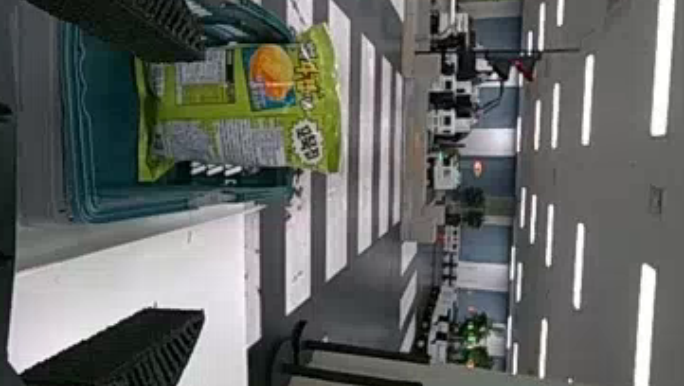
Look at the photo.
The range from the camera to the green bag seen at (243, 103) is 1.5 feet.
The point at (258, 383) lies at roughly 7.8 feet from the camera.
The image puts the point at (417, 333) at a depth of 31.2 feet.
